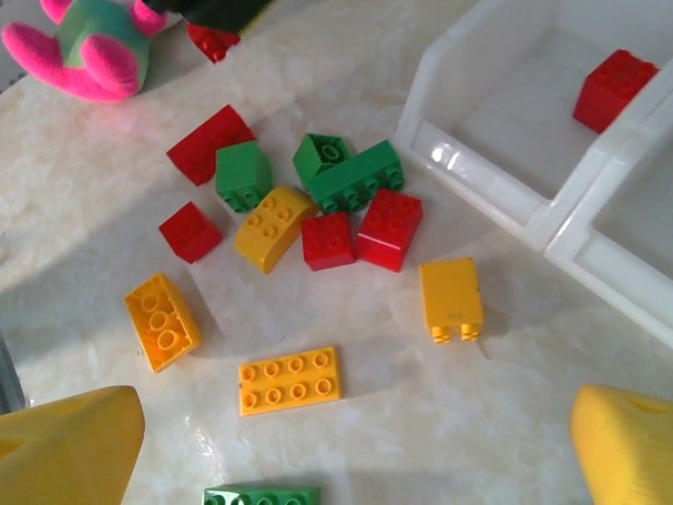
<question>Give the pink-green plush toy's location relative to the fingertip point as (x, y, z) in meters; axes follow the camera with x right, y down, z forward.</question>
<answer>(-0.220, -0.203, 0.262)</answer>
